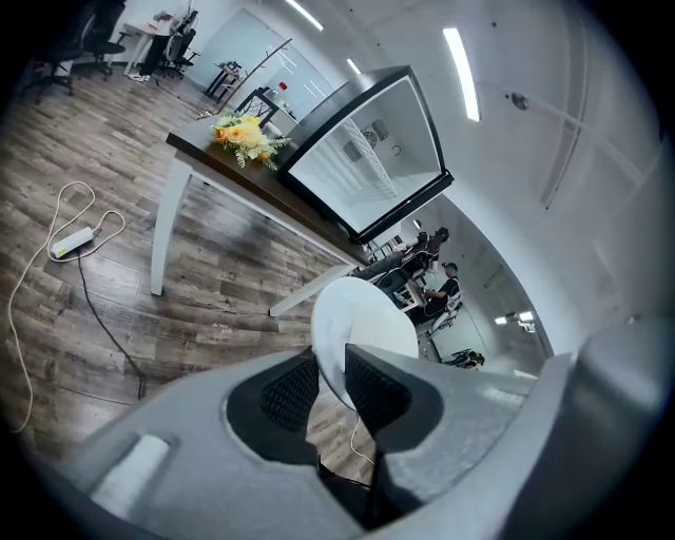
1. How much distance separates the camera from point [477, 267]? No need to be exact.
The z-distance from the camera to point [477, 267] is 137 in.
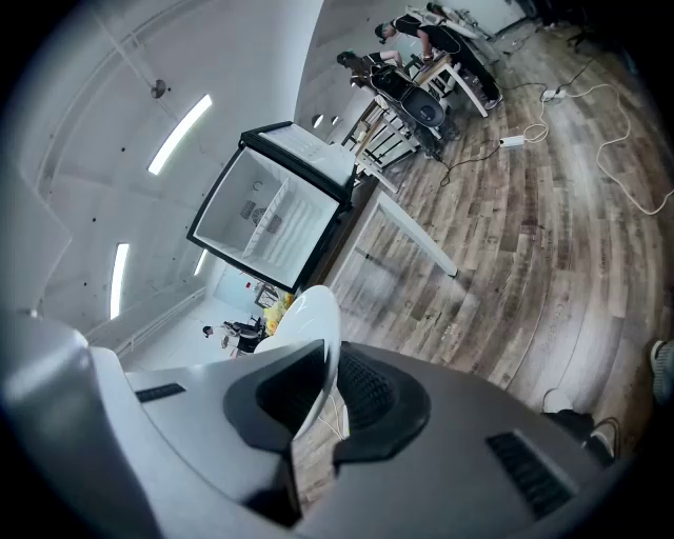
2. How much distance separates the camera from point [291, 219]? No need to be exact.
The z-distance from the camera to point [291, 219] is 30 in.
